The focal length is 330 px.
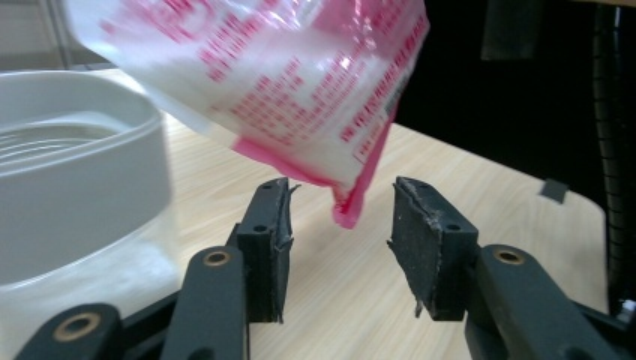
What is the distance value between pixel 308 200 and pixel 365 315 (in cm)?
10.7

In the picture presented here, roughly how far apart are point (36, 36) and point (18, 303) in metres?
1.662

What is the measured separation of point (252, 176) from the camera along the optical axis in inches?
11.00

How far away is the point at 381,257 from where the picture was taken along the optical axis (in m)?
0.219

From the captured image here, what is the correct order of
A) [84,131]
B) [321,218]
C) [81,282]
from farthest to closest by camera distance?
[321,218] > [84,131] > [81,282]

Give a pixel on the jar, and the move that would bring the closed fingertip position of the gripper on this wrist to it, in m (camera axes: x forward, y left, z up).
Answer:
(77, 171), offset (-0.022, 0.078, 0.010)

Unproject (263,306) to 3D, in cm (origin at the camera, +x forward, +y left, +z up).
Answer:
(7.7, 1.3, -3.0)

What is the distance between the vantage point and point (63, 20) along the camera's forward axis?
4.275 ft

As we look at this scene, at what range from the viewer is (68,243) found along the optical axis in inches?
3.82

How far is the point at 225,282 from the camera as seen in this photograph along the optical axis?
0.062m

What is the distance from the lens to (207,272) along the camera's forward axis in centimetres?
6.5

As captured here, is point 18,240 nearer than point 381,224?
Yes

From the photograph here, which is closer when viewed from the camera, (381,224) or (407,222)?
(407,222)

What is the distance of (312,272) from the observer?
0.655 feet

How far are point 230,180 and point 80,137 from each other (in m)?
0.135

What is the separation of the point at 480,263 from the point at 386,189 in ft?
0.735

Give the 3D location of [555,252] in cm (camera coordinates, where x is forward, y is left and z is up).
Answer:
(24.6, -18.1, -5.5)

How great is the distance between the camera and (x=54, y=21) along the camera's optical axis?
4.203 ft
